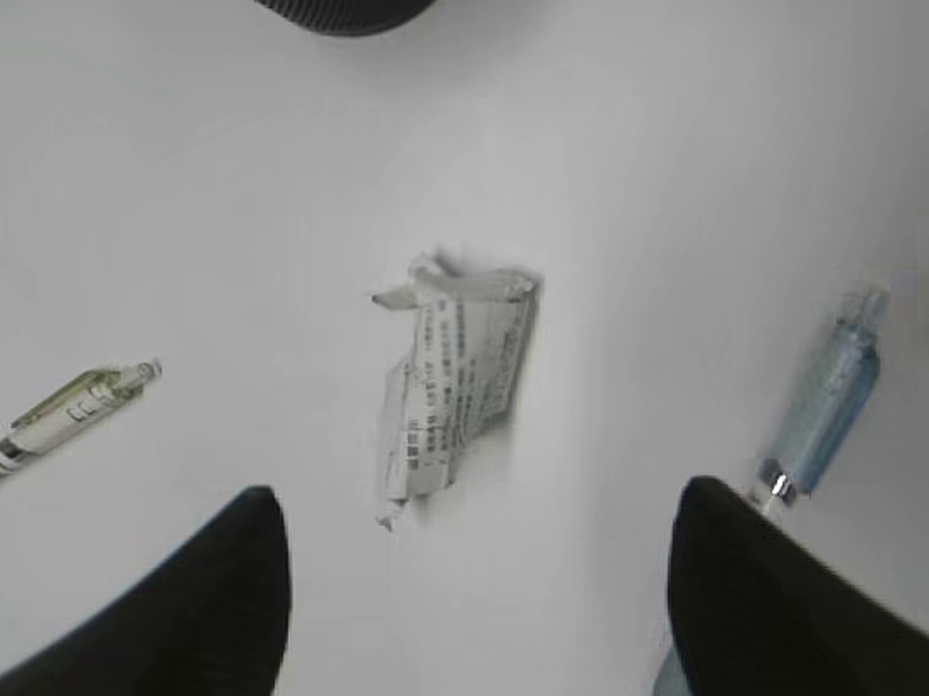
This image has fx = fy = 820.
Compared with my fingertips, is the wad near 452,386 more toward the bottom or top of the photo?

The wad near 452,386 is closer to the top edge than the fingertips.

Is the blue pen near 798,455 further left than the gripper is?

No.

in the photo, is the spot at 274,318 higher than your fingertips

Yes.

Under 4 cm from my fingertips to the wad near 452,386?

No.

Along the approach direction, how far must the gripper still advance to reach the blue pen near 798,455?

The blue pen near 798,455 is 8.9 cm ahead.

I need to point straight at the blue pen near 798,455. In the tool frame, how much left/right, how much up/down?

Go 8.6 cm to the right and 3.8 cm down.

